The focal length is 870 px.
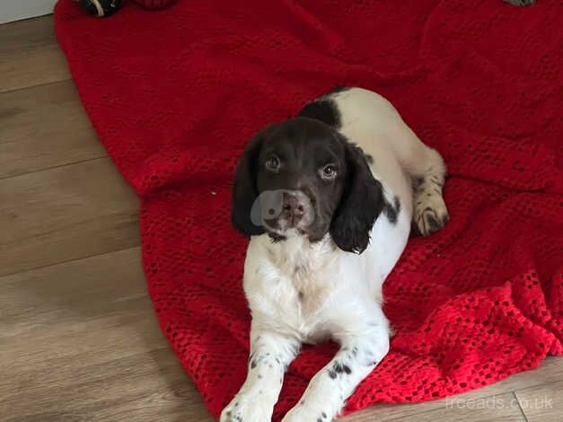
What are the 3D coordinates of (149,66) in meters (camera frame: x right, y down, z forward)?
(-0.56, -0.62, 3.71)

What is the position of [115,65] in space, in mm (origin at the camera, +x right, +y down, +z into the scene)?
(-715, -624, 3735)

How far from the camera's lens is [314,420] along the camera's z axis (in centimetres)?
222

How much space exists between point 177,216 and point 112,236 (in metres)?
0.25

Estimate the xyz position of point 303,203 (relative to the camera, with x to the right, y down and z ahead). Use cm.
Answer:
(5, -2, 213)

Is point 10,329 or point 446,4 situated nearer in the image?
point 10,329

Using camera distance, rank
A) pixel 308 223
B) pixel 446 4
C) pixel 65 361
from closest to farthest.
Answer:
pixel 308 223 < pixel 65 361 < pixel 446 4

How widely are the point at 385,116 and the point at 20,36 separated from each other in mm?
2070

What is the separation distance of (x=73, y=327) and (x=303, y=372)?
0.79 metres

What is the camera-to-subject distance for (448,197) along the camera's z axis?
297cm

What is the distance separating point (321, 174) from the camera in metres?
2.20

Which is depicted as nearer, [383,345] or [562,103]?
[383,345]

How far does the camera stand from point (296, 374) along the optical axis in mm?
2437

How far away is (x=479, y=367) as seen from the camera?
7.82ft

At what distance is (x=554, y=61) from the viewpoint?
11.2 ft

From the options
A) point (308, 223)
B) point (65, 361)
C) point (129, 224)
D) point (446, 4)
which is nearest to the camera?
point (308, 223)

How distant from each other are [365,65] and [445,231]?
102 cm

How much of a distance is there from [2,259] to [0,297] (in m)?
0.20

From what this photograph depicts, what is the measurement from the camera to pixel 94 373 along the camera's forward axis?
2575 millimetres

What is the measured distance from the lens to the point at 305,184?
217 cm

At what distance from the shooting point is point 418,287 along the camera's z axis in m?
2.65

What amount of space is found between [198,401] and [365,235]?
68 cm
